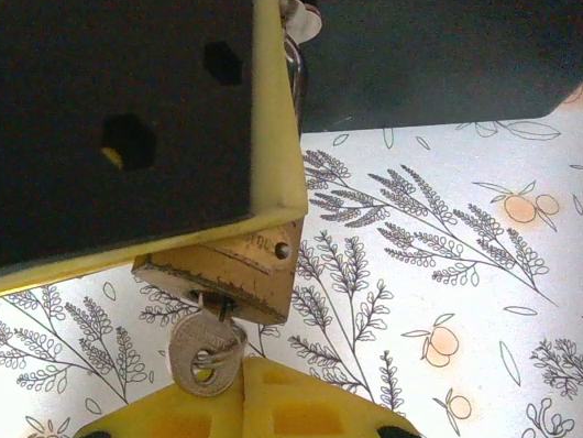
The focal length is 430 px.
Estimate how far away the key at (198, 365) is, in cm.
7.3
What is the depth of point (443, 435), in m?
0.133
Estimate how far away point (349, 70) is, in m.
0.138
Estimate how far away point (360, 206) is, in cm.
16.1
